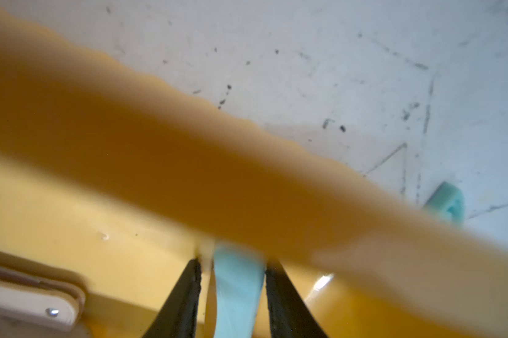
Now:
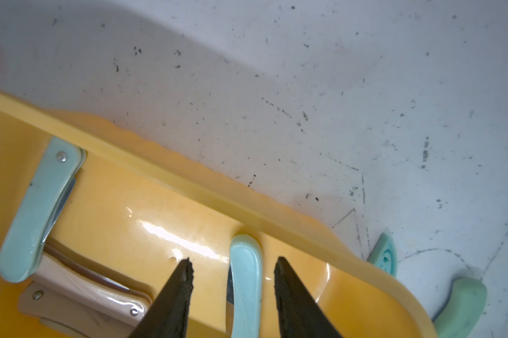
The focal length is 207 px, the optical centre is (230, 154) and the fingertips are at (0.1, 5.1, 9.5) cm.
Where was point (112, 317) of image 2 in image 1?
[22, 319]
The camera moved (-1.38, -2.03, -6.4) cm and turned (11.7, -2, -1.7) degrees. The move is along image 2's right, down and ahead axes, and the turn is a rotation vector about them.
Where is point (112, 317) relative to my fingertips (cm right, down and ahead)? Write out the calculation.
Match in image 1: (22, 319)
Lens distortion: small
Without the rotation = (22, 319) rotated by (-11.7, 2, 1.7) degrees = (-12, 386)
Disparity in x = -12 - 112 = -124 px
Pixels from centre = -12 - 230 = -242 px
Depth = (focal length * move right - pixels from centre * move ahead) / disparity = (207 * (-1.38) - (-242) * (-6.4)) / (-124) = (-285.66 - 1548.8) / (-124) = -1834.46 / (-124) = 14.8 cm
Right of the camera ≈ -8.4 cm
Down from the camera ≈ 11.0 cm
Offset = (right, down, depth) - fingertips = (-8.4, 11.0, 14.8) - (0.1, 5.1, 9.5) = (-8.5, 5.9, 5.3) cm
Would the fingertips close on that exact spot? no
